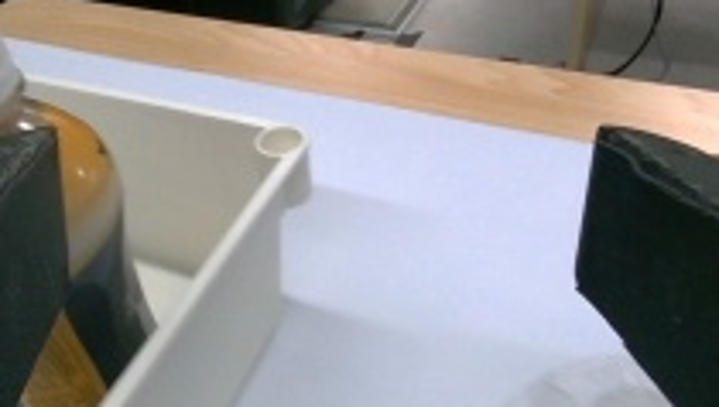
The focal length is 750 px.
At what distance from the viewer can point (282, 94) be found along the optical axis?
1.416 feet

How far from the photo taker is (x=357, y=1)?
2.01m

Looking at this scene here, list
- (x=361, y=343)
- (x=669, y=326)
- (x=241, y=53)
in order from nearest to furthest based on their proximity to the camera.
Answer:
(x=669, y=326) → (x=361, y=343) → (x=241, y=53)

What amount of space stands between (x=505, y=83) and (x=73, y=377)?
332 mm

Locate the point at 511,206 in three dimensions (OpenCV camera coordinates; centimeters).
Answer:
(6.7, 0.1, 34.5)

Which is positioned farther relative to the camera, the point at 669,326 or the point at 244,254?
the point at 244,254

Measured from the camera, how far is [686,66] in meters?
1.69

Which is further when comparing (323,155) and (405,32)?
(405,32)

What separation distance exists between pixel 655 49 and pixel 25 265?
1.85 m

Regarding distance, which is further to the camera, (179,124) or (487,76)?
(487,76)

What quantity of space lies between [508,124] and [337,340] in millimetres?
187

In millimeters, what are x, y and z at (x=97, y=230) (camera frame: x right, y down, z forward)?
(-65, 7, 180)

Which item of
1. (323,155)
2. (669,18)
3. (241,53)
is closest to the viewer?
(323,155)

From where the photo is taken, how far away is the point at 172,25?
53.9 centimetres

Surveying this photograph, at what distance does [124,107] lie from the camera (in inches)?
11.34

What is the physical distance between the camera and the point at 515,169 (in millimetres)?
366

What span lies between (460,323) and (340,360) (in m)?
0.05

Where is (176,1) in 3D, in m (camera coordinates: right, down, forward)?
(-0.370, -0.408, 1.448)

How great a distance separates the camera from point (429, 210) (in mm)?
347

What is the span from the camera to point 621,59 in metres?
1.71

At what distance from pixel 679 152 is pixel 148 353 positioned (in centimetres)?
14.1

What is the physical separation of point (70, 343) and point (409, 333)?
0.464ft

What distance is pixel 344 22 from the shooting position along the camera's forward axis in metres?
1.93
